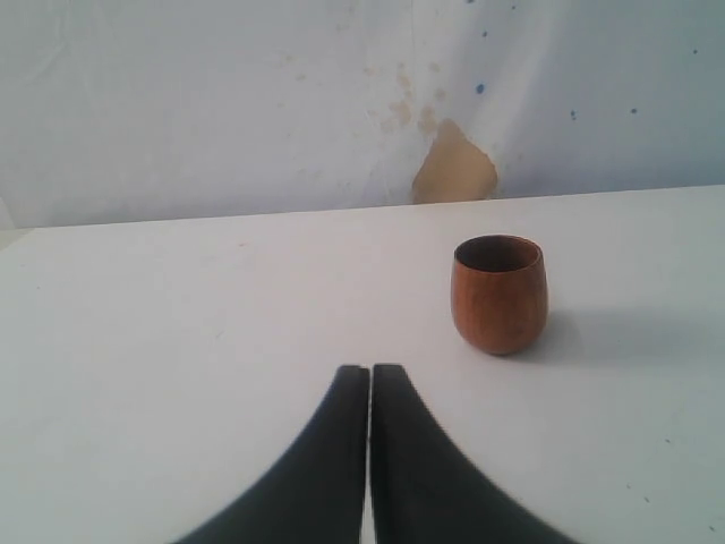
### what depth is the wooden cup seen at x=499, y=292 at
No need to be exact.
40 cm

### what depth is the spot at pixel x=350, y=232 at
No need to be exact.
68 cm

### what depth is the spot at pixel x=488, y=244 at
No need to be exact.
45 cm

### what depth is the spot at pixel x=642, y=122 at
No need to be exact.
70 cm

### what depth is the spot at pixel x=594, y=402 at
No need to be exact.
38 cm

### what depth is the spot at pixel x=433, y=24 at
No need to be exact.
67 cm

